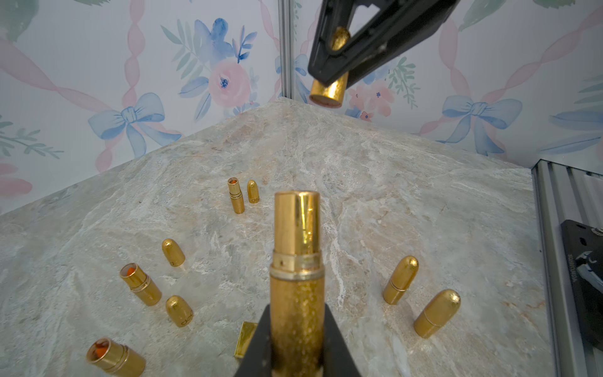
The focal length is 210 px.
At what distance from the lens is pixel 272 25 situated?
65.2 centimetres

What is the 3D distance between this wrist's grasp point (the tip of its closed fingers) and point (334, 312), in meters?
0.176

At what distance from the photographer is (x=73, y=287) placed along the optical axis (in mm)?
266

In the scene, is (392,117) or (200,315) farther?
(392,117)

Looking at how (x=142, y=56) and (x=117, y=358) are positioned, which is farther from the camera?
(x=142, y=56)

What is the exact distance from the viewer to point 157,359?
0.213 meters

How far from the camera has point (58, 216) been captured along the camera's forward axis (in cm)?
35.3

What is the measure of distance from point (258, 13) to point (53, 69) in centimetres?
47.9

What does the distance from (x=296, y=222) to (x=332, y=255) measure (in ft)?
0.819

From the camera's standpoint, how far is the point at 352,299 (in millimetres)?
255

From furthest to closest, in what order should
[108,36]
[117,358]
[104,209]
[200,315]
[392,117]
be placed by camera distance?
1. [392,117]
2. [108,36]
3. [104,209]
4. [200,315]
5. [117,358]

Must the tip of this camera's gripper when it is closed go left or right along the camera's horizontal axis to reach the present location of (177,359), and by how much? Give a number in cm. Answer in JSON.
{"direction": "left", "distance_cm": 12.1}

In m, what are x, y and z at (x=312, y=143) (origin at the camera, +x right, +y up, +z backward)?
(0.036, 0.109, -0.525)

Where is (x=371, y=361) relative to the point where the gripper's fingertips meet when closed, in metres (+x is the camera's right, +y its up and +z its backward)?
(0.074, -0.109, -0.116)

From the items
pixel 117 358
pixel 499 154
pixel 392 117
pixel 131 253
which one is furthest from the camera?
pixel 392 117

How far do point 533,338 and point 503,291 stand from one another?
0.159 feet

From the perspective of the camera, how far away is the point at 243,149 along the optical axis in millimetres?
509

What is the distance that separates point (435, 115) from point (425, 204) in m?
0.306

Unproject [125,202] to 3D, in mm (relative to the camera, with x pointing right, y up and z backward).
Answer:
(-307, -19, -378)

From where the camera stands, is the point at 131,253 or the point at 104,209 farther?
the point at 104,209

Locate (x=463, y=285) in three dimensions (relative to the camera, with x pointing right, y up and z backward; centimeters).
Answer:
(21.2, -11.3, -26.9)

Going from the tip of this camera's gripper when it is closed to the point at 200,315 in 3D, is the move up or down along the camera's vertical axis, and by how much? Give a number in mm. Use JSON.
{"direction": "down", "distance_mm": 84}

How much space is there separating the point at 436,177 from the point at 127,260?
54.8 cm

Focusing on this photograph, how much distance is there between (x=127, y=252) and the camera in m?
0.303

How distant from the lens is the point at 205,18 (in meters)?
0.505

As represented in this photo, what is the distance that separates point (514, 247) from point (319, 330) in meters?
0.399

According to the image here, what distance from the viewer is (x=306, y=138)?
0.546m
